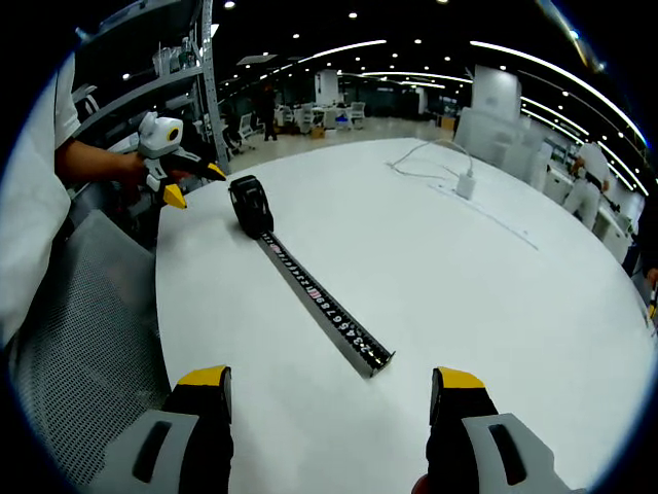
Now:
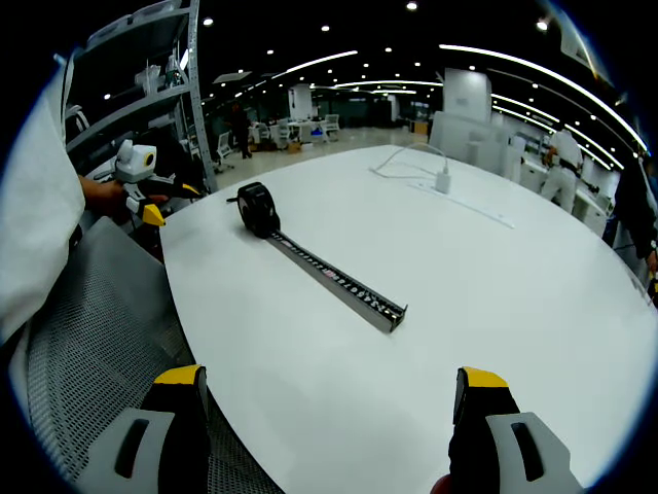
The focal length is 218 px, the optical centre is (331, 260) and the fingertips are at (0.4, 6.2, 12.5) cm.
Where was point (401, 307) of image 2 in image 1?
[388, 351]
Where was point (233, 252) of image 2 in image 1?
[222, 251]
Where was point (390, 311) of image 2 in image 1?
[374, 354]
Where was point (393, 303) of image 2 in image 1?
[380, 344]
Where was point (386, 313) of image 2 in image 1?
[369, 355]
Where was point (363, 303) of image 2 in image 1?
[344, 338]
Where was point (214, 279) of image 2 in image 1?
[199, 280]
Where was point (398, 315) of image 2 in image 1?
[383, 360]
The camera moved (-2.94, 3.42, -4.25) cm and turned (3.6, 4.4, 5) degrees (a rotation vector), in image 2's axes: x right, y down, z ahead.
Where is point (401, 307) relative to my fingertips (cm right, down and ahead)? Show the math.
In image 1: (388, 351)
Lens distortion: small
With the camera's turn undone = (388, 351) rotated by (-3.6, -4.4, -5) degrees = (380, 361)
Parallax in y = 361 − 307 = 54 px
Pixels from centre = 361 − 260 = 101 px
Depth = (focal length × move down − pixels from centre × move ahead) ÷ parallax = (218 × 3.42 − 101 × (-4.25)) ÷ 54 = (745.56 − (-429.25)) ÷ 54 = 1174.81 ÷ 54 = 21.8 cm
Right of the camera ≈ 7.4 cm
Down from the camera ≈ 4.9 cm
From the fingertips = (right, down, depth) − fingertips = (7.4, 4.9, 21.8) − (0.4, 6.2, 12.5) = (7.0, -1.3, 9.3) cm
Would the fingertips close on that exact spot? no
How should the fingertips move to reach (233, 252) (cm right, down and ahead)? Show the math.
In image 1: (222, 251)
Lens distortion: too large to triangulate
Depth by eye ≈ 31.7 cm
Right of the camera ≈ -15.2 cm
Down from the camera ≈ -1.3 cm
From the fingertips = (right, down, depth) − fingertips = (-15.2, -1.3, 31.7) − (0.4, 6.2, 12.5) = (-15.6, -7.5, 19.2) cm
Would the fingertips close on that exact spot? no
